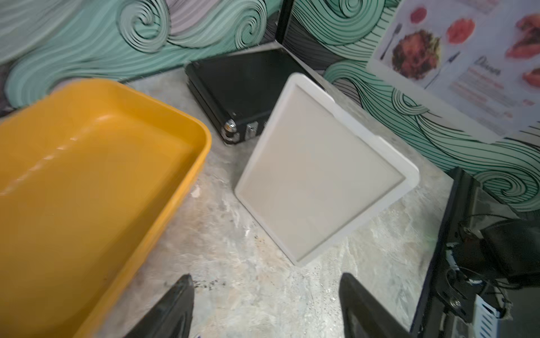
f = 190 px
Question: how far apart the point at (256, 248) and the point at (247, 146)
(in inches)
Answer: Just about 7.8 inches.

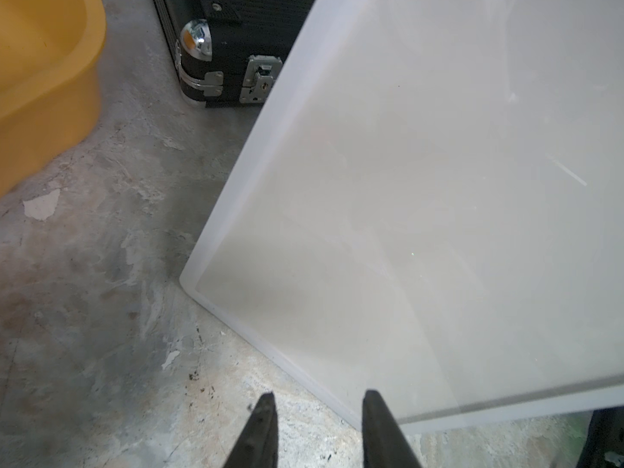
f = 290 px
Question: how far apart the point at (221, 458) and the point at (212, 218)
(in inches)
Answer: Just about 5.2 inches.

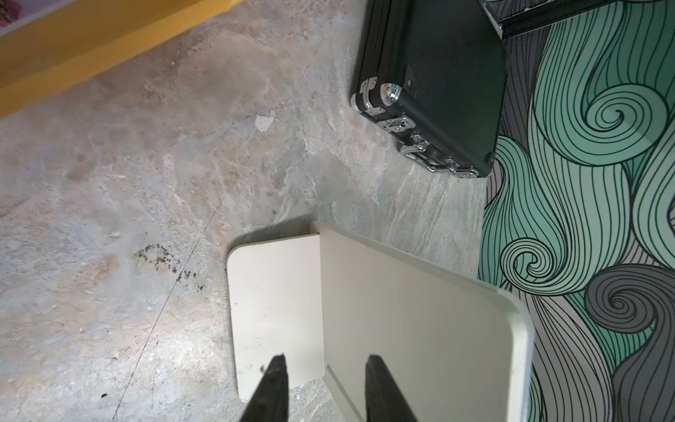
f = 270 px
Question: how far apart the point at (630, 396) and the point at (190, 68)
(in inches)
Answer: Just about 32.7 inches.

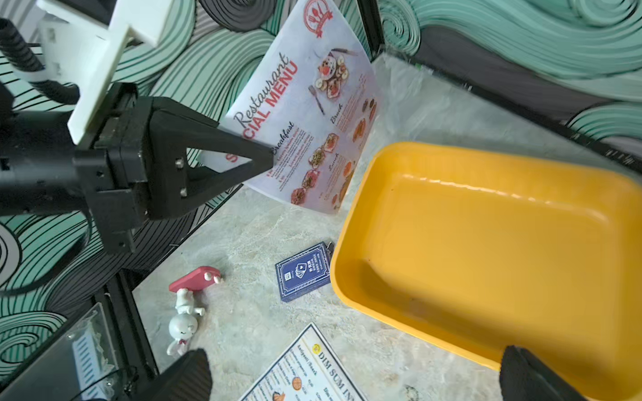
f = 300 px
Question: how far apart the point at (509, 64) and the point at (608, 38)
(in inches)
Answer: Just about 5.5 inches.

